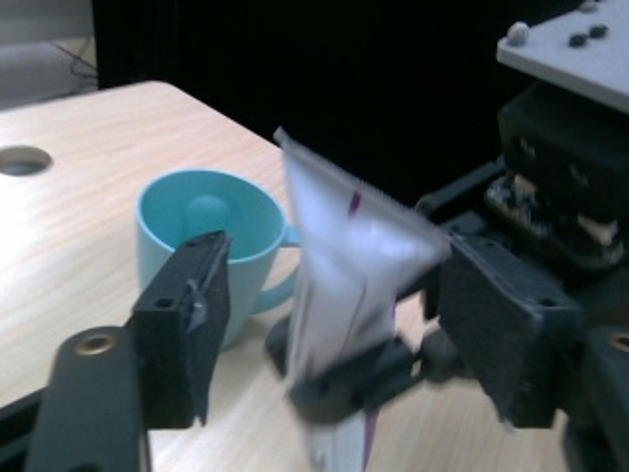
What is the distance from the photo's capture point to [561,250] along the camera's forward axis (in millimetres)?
144

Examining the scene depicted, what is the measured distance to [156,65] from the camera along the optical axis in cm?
127.0

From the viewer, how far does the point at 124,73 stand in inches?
52.34

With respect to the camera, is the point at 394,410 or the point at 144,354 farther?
the point at 394,410

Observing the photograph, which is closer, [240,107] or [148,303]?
[148,303]

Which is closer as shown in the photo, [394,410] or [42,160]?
[394,410]

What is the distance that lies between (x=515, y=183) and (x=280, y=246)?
131 millimetres

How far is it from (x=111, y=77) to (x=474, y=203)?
146.5 cm

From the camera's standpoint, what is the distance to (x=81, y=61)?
1.76 m

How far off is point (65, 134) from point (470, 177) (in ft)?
1.35

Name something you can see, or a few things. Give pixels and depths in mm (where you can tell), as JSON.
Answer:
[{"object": "teal cup", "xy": [185, 215], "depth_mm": 293}, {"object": "tube", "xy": [341, 295]}]

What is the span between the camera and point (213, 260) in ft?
0.30

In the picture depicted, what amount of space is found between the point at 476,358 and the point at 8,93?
188.6 centimetres

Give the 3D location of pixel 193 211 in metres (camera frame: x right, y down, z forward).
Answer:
(-0.085, -0.017, 0.294)

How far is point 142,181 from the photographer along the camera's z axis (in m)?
0.41

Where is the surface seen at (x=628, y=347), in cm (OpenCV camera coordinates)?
(4.8, 1.7, 6.7)

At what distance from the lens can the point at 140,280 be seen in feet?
0.84

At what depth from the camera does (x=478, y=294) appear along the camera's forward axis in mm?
87
